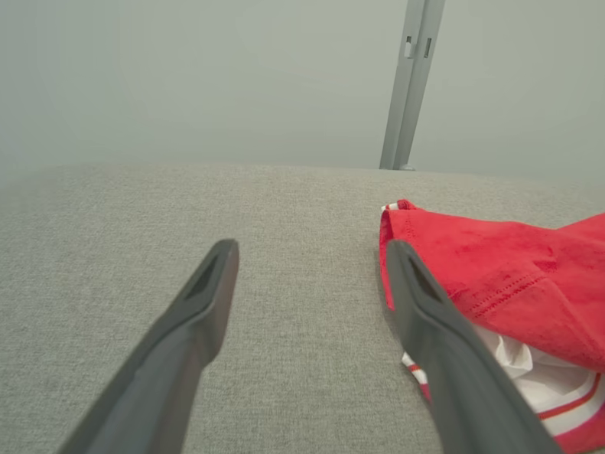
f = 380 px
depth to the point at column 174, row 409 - 7 centimetres
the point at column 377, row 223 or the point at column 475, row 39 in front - The point at column 377, row 223
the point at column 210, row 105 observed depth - 75 centimetres
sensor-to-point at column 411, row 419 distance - 20 centimetres
